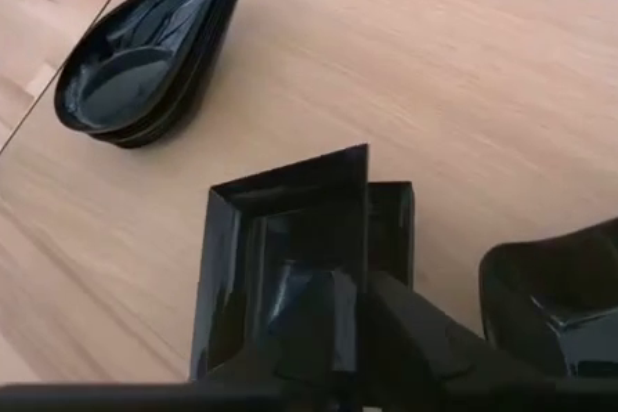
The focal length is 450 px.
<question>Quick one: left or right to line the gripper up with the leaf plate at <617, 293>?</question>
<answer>Right</answer>
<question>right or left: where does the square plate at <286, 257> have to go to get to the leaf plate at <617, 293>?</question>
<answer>Right</answer>
